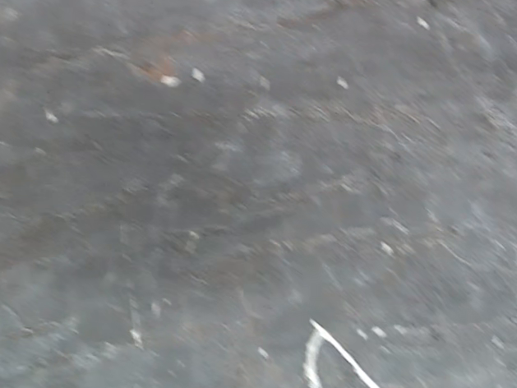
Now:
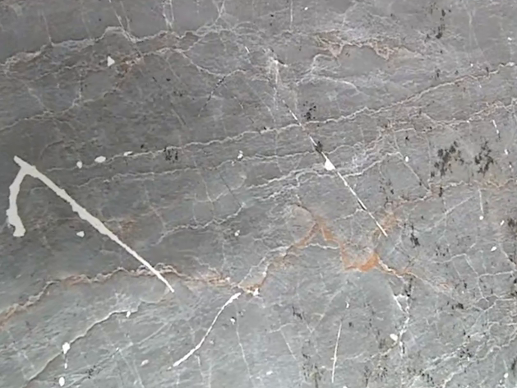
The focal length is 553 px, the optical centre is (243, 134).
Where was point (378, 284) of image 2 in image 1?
out of view
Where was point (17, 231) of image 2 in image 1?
[313, 384]
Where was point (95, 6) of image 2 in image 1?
[374, 200]
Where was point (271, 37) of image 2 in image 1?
out of view
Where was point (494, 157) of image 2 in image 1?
out of view
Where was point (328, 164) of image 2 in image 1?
out of view
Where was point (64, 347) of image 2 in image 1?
out of view
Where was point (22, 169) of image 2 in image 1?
[317, 332]
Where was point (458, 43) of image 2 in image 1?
out of view
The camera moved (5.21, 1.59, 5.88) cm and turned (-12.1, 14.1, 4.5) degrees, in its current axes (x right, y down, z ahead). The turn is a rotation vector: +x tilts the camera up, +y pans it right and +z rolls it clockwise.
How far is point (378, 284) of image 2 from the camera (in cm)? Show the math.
Match in image 1: out of view, so can't triangulate
Depth ≈ 22.1 cm
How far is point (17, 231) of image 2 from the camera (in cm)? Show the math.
Match in image 1: (313, 384)
Lens distortion: small, but non-square pixels can throw off triangulation
Depth ≈ 18.7 cm
